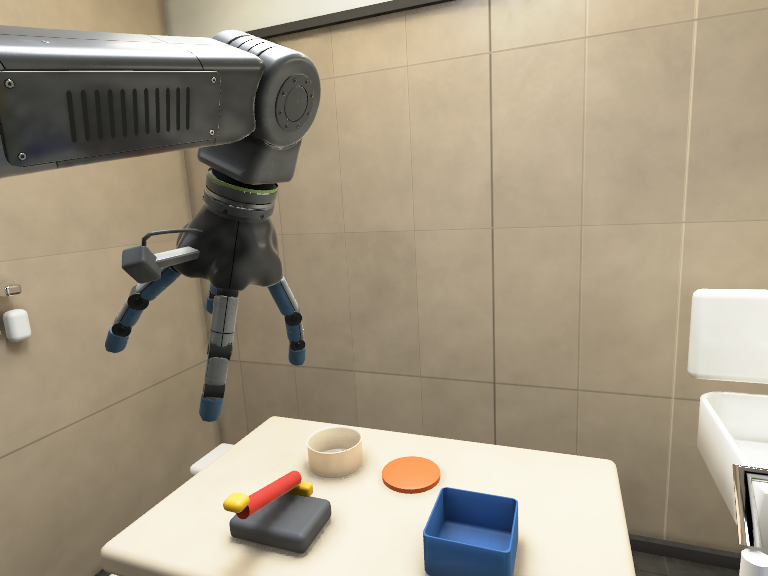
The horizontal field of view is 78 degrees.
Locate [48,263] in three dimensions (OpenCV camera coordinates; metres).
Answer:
(-1.132, -0.083, 1.606)

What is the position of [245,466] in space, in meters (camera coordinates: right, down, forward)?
(-0.285, 0.368, 0.980)

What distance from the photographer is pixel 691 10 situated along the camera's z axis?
4.645ft

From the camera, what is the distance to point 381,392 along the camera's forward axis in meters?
2.036

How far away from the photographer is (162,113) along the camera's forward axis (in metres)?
0.281

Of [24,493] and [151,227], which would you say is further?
[151,227]

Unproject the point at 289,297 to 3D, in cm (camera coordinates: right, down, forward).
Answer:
(-9.3, 0.9, 46.7)

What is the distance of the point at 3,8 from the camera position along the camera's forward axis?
4.812ft

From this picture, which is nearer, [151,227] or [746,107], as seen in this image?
[746,107]

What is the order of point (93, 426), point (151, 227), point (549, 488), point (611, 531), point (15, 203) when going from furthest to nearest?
point (151, 227) > point (93, 426) > point (15, 203) > point (549, 488) > point (611, 531)

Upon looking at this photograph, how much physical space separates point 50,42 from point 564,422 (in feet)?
6.136

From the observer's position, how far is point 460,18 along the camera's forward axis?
1645 millimetres

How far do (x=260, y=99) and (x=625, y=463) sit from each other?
1.865 metres

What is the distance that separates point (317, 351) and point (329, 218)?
0.591 metres

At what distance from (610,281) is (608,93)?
2.018ft

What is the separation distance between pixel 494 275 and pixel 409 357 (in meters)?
0.489

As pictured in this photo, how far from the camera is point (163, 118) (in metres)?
0.283

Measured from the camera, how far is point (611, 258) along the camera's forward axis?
5.316 ft

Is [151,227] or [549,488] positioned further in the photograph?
[151,227]

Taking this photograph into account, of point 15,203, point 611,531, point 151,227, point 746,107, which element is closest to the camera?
point 611,531

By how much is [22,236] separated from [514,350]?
5.655 ft

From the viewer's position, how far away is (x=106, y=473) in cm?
182.1

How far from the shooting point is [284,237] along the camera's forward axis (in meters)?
2.060
